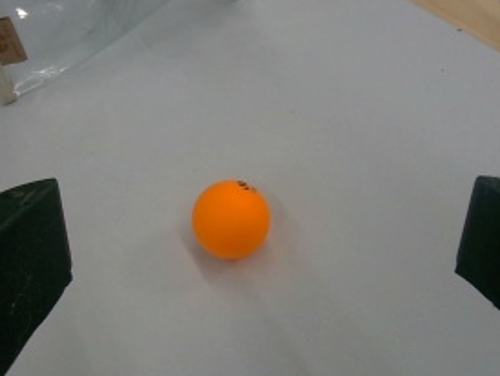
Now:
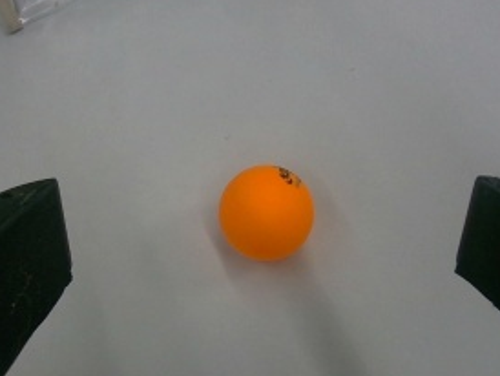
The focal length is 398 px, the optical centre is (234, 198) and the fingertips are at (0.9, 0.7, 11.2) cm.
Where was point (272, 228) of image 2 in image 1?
[236, 225]
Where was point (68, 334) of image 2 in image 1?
[62, 341]
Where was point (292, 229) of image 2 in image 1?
[253, 226]
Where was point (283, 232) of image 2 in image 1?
[246, 229]
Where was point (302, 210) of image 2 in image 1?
[259, 211]
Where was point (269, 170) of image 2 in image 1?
[229, 182]
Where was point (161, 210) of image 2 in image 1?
[143, 231]
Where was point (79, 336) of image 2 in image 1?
[72, 342]
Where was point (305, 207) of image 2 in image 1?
[262, 208]
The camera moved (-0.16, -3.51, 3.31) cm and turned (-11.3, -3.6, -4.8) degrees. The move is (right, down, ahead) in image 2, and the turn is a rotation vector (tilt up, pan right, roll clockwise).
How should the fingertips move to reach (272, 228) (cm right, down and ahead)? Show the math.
Same point in image 1: (236, 225)
Lens distortion: small
With the camera's turn undone = (236, 225) rotated by (11.3, 3.6, 4.8) degrees = (262, 147)
Parallax in y = 147 - 228 = -81 px
Pixels from centre = 147 - 198 = -51 px
Depth = (focal length * move down - pixels from centre * move ahead) / parallax = (398 * (-3.51) - (-51) * 3.31) / (-81) = (-1396.98 - (-168.81)) / (-81) = -1228.17 / (-81) = 15.2 cm
Right of the camera = (x - centre x) * depth / focal length = (272 - 234) * 15.2 / 398 = 1.5 cm
Down from the camera = (y - centre y) * depth / focal length = (228 - 198) * 15.2 / 398 = 1.1 cm
Offset = (right, down, depth) - fingertips = (1.5, 1.1, 15.2) - (0.9, 0.7, 11.2) = (0.6, 0.4, 4.0) cm
Between the fingers? no
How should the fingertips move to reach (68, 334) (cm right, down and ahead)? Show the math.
Same point in image 1: (62, 341)
Lens distortion: small
With the camera's turn undone = (62, 341) rotated by (11.3, 3.6, 4.8) degrees = (91, 242)
Parallax in y = 242 - 334 = -92 px
Pixels from centre = 242 - 198 = 44 px
Depth = (focal length * move down - pixels from centre * move ahead) / parallax = (398 * (-3.51) - 44 * 3.31) / (-92) = (-1396.98 - 145.64) / (-92) = -1542.62 / (-92) = 16.8 cm
Right of the camera = (x - centre x) * depth / focal length = (68 - 234) * 16.8 / 398 = -7.0 cm
Down from the camera = (y - centre y) * depth / focal length = (334 - 198) * 16.8 / 398 = 5.7 cm
Offset = (right, down, depth) - fingertips = (-7.0, 5.7, 16.8) - (0.9, 0.7, 11.2) = (-7.9, 5.0, 5.6) cm
Between the fingers? no
